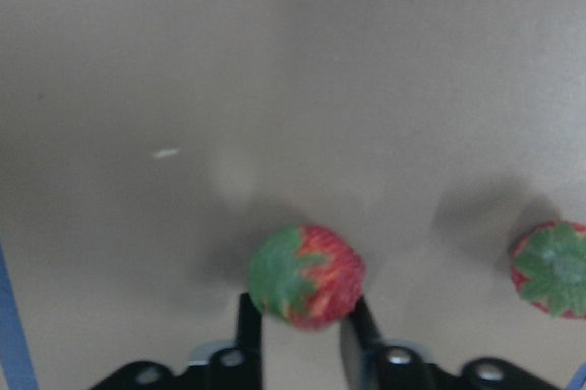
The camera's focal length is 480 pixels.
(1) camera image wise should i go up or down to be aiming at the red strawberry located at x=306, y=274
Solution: up
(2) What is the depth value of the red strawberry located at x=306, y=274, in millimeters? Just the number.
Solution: 124
